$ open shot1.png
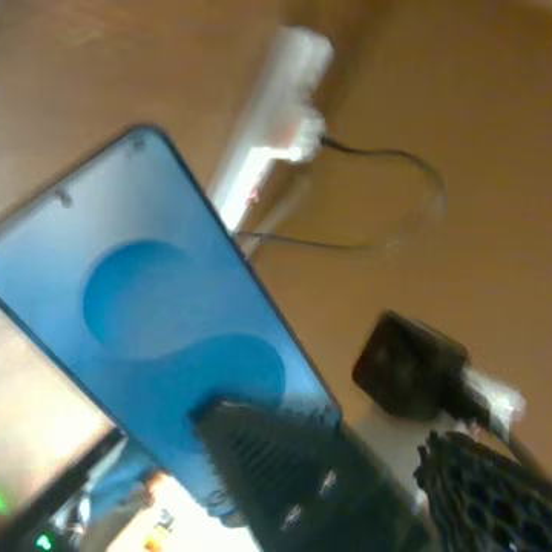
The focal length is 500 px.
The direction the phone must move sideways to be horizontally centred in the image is right.
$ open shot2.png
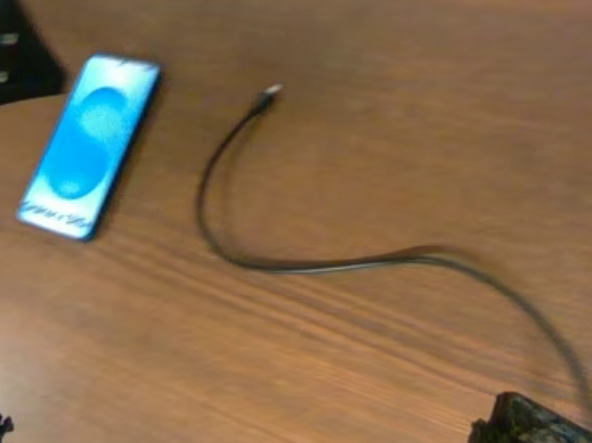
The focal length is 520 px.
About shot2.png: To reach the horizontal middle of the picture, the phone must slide right.
